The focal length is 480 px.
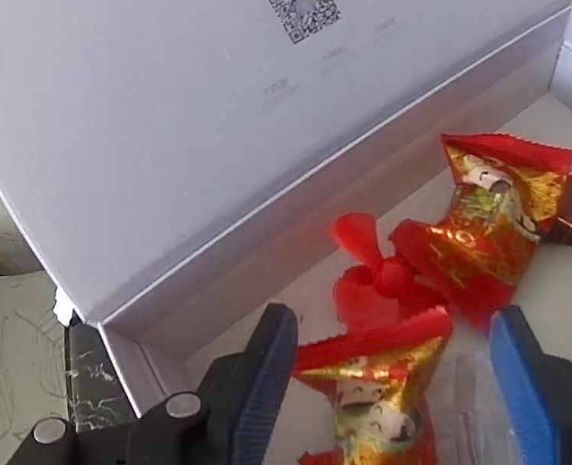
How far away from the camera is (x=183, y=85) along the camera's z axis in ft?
0.44

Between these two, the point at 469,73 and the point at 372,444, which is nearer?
the point at 372,444

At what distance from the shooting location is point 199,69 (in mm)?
134

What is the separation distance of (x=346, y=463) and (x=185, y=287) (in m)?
0.07

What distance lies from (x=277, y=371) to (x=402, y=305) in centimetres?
6.4

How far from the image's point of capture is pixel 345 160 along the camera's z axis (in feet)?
0.50

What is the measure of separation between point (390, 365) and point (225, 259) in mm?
62

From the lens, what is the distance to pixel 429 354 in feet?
0.43

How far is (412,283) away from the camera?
0.16m

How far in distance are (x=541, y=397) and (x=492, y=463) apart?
8.6cm

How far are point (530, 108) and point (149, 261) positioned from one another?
0.18 m

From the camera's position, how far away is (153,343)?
16.6cm

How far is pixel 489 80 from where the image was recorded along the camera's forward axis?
0.16 meters

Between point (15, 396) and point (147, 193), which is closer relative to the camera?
point (147, 193)

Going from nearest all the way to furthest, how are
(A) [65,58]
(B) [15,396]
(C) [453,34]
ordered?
(A) [65,58] → (C) [453,34] → (B) [15,396]

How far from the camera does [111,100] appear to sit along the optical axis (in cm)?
13.0

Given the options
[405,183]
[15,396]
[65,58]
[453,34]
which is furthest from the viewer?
[15,396]

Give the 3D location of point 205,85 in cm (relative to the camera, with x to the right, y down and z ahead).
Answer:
(-2.5, -4.2, 13.5)

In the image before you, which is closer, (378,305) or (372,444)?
(372,444)

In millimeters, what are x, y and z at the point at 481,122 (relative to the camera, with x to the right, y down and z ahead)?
(82, -47, 184)

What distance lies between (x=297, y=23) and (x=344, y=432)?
12.5 cm

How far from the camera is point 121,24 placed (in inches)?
4.99

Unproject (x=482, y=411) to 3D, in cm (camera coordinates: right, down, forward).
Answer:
(6.6, 6.6, 15.0)
